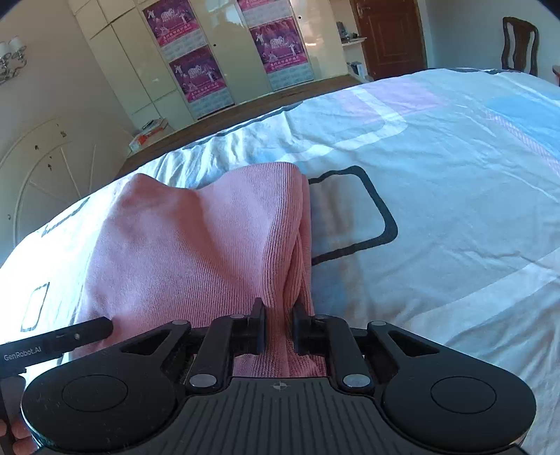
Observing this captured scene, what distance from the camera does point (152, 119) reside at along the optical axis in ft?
6.802

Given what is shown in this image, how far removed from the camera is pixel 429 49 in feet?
6.720

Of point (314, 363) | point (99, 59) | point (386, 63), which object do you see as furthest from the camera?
point (386, 63)

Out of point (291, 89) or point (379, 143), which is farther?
point (291, 89)

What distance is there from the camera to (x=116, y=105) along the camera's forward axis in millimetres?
1818

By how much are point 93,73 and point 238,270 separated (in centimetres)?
255.9

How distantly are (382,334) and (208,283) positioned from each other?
0.110 m

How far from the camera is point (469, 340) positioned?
12.4cm

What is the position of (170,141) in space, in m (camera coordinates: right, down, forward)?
(-0.804, -0.746, 1.707)

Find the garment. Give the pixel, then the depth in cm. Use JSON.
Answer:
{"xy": [210, 245], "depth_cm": 18.3}

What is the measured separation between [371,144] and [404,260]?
16.3cm

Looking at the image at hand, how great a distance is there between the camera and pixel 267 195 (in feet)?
0.613

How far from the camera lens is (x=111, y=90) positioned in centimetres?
174.5

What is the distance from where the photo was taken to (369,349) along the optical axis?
0.262 feet

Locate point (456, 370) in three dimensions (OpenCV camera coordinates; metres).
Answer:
(0.047, 0.034, 0.052)

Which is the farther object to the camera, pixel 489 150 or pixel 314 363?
pixel 489 150

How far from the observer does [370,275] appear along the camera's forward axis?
18.0 centimetres

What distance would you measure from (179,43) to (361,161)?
228.4 centimetres
